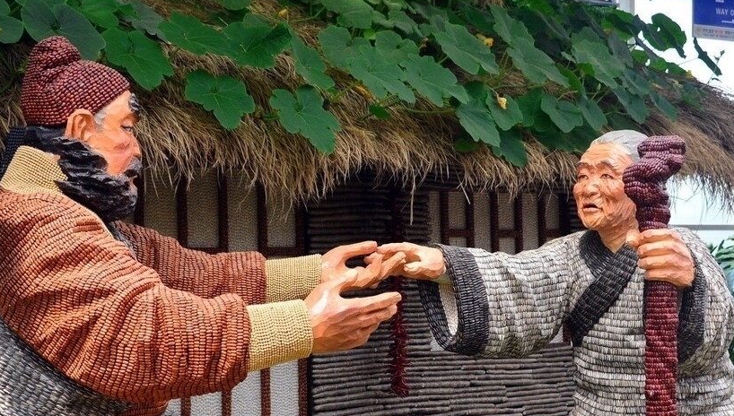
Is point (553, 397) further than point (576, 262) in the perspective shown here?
Yes

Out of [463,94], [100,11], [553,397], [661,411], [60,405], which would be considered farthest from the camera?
[553,397]

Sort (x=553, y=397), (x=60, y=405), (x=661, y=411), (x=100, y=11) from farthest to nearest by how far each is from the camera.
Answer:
(x=553, y=397), (x=100, y=11), (x=661, y=411), (x=60, y=405)

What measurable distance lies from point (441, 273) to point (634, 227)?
1.84 feet

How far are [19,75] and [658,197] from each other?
188 centimetres

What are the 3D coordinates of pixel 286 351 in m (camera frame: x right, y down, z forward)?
(-0.17, 0.30, 2.04)

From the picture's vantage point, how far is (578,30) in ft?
15.5

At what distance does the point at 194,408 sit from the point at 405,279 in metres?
1.02

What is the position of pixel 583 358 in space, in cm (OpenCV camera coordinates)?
(62, 43, 282)

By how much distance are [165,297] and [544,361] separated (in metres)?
2.86

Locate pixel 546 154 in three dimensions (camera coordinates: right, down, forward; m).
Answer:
(0.73, -0.22, 4.02)

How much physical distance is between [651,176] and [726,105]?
2.67 m

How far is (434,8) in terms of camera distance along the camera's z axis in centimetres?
420

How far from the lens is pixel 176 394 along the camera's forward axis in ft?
6.58

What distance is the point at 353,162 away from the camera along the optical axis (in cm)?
340

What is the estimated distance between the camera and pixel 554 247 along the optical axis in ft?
9.59

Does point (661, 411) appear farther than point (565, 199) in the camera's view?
No

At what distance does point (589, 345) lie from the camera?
2806mm

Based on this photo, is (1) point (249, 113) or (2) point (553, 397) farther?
(2) point (553, 397)

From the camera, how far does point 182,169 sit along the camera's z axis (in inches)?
121

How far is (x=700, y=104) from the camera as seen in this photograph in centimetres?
484

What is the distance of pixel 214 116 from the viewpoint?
10.5 ft

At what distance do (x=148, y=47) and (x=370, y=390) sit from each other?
5.50ft
